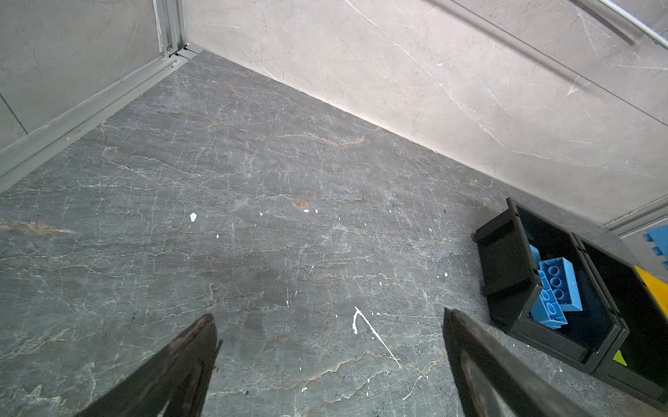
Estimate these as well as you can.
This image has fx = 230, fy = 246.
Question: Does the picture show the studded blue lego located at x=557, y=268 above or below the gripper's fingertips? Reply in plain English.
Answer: In the picture, the studded blue lego located at x=557, y=268 is above the gripper's fingertips.

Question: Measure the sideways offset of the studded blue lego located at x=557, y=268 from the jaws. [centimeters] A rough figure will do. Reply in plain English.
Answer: The lateral move that lines the hand up with the studded blue lego located at x=557, y=268 is 32 cm to the right.

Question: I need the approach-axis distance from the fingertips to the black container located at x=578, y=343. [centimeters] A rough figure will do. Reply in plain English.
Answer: The gripper's remaining advance to be level with the black container located at x=578, y=343 is 12 cm.

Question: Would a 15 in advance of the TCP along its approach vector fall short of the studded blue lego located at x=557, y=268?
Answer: no

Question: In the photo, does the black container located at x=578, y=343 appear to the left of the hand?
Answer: no

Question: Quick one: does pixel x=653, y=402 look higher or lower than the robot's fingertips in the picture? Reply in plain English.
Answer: Pixel x=653, y=402 is lower in the picture.

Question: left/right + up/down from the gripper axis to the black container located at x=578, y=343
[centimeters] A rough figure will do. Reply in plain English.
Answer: The sideways and vertical offset from the gripper's axis to the black container located at x=578, y=343 is 30 cm to the right and 19 cm down.

